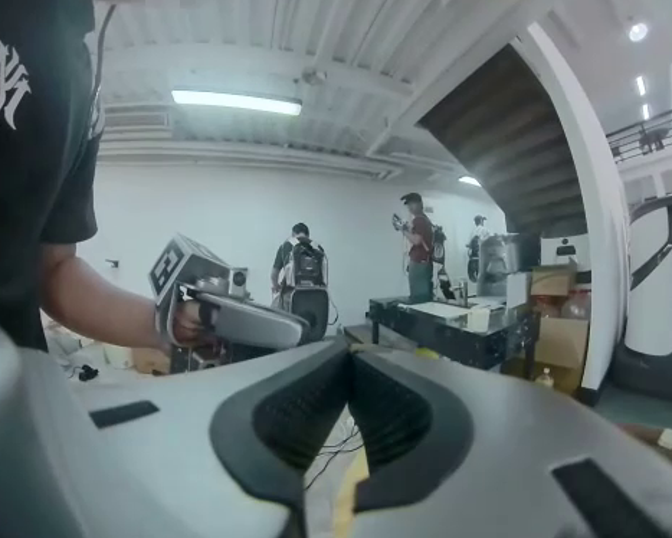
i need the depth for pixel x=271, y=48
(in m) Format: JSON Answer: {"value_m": 1.220}
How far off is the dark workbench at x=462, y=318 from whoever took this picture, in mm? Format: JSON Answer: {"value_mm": 973}
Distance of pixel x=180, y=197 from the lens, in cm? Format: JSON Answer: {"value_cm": 249.6}
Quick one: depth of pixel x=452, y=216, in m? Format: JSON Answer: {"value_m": 3.830}
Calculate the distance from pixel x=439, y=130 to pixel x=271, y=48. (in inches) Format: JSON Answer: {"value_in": 76.3}
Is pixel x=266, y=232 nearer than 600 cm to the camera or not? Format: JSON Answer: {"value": true}
